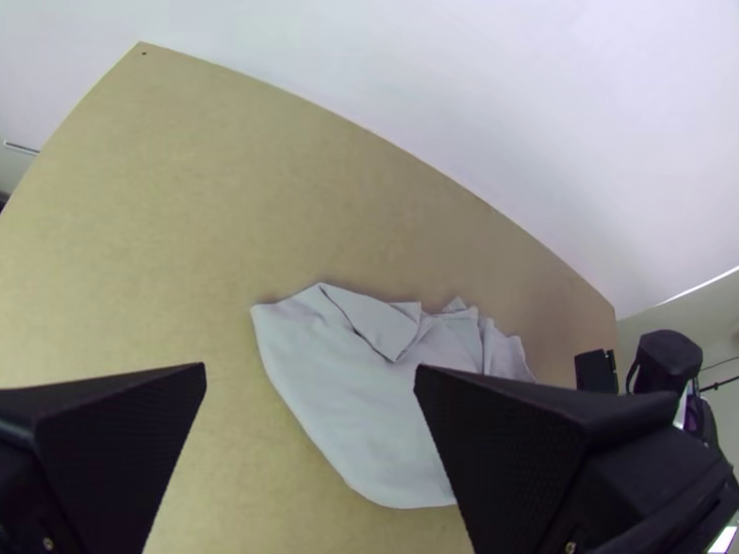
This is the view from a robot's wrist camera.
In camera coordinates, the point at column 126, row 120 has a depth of two hundred ninety-seven millimetres.
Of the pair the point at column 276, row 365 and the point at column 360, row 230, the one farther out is the point at column 360, row 230.
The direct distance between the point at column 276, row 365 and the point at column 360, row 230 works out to one hundred ninety-one millimetres.
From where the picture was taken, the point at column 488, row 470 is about sixty-nine millimetres away.
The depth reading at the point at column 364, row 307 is three hundred fifty-two millimetres.
